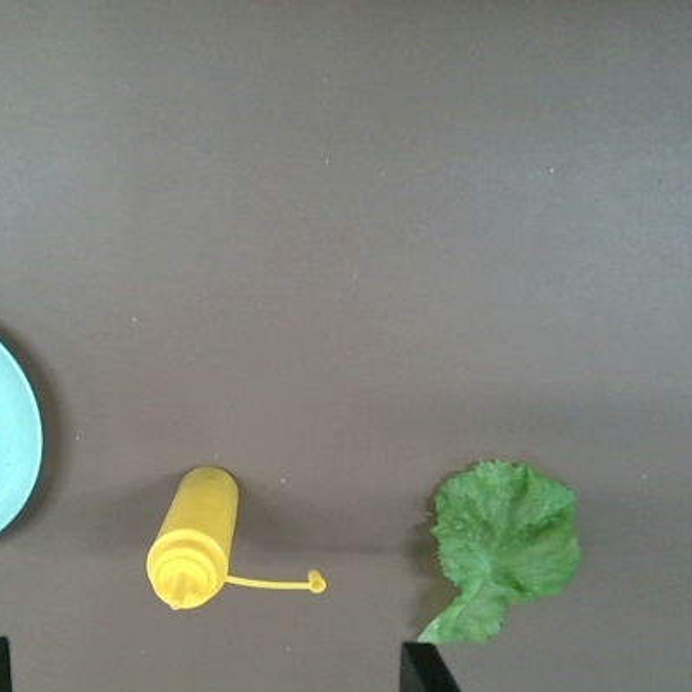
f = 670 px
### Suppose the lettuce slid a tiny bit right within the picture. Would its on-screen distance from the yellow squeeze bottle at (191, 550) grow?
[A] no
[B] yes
B

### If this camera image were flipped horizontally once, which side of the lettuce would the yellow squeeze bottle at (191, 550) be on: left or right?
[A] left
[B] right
B

